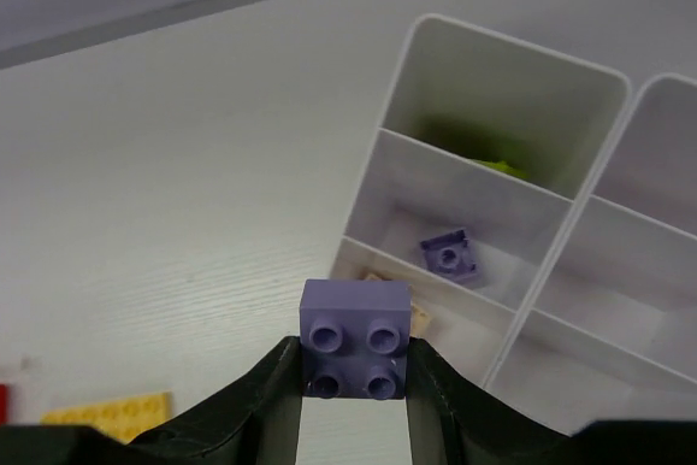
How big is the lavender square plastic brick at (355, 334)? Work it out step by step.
Actual span ≈ 3.5 cm
Edge pixels: (354, 396), (356, 280)
Span in the image = sqrt((356 - 354)^2 + (396 - 280)^2) = 116 px
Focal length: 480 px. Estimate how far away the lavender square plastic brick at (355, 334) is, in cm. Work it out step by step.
Distance = focal length * actual span / span in the image = 480 * 3.5 / 116 = 14.5 cm
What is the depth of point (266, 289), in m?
0.334
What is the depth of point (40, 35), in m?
0.401
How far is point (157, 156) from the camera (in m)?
0.366
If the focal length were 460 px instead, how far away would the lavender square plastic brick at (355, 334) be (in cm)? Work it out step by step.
Distance = focal length * actual span / span in the image = 460 * 3.5 / 116 = 13.9 cm
